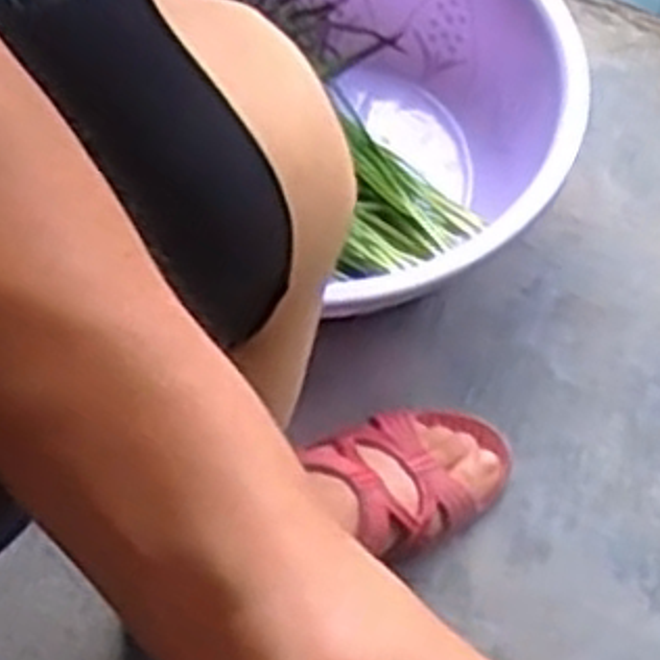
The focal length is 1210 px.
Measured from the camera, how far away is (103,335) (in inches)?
10.24

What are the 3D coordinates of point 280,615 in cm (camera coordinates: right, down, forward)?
(-0.9, 5.3, 22.9)

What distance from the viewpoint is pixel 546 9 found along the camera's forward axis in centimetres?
85.0

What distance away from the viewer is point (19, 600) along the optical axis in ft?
2.432

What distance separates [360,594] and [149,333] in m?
0.072

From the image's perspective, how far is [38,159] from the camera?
28.8 cm

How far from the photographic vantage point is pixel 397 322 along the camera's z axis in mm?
837

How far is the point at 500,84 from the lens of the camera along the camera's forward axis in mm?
897

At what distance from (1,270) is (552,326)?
594 mm

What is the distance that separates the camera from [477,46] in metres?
0.917

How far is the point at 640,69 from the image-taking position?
968mm

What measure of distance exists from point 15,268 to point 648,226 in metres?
0.664

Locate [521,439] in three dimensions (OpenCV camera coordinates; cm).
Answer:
(12.5, 7.2, 78.7)

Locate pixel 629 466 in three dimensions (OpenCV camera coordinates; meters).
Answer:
(0.191, 0.087, 0.755)

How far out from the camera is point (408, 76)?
97.2cm
